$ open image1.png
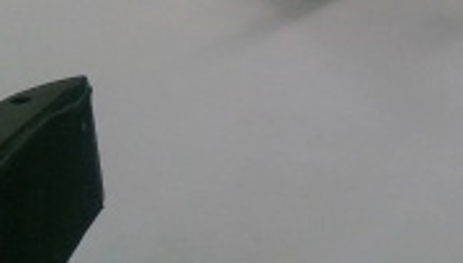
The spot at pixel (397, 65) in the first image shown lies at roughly 27.0 centimeters from the camera.
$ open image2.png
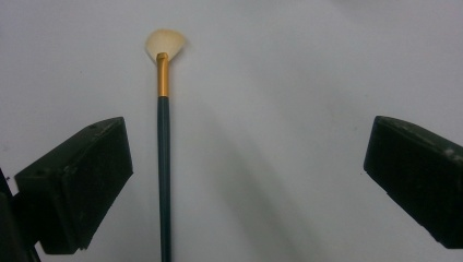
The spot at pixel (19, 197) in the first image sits 7.5 centimeters from the camera.
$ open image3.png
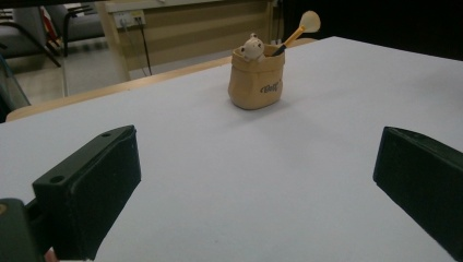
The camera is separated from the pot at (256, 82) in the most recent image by 33.1 centimeters.
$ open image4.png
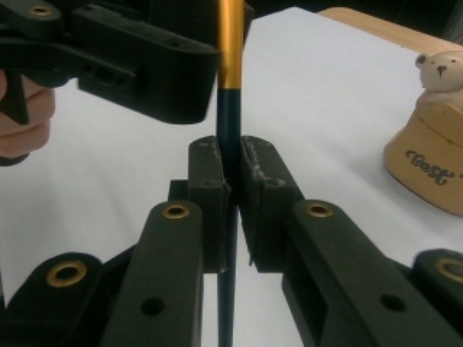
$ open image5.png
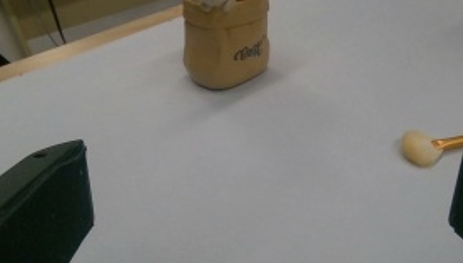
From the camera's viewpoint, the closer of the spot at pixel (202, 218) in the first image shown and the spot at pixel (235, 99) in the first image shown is the spot at pixel (202, 218) in the first image shown.
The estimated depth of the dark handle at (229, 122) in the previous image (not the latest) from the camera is 8.9 centimeters.
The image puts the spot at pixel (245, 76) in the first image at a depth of 28.5 centimeters.
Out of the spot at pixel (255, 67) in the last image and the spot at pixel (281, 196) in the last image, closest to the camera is the spot at pixel (281, 196) in the last image.
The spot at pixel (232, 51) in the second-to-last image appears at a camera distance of 8.5 centimeters.
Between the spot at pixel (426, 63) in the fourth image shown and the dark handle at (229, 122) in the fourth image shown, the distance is 18.0 centimeters.
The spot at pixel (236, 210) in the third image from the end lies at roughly 21.4 centimeters from the camera.
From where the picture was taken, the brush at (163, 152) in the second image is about 15.3 centimeters away.
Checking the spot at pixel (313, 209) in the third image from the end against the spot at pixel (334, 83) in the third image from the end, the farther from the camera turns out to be the spot at pixel (334, 83) in the third image from the end.
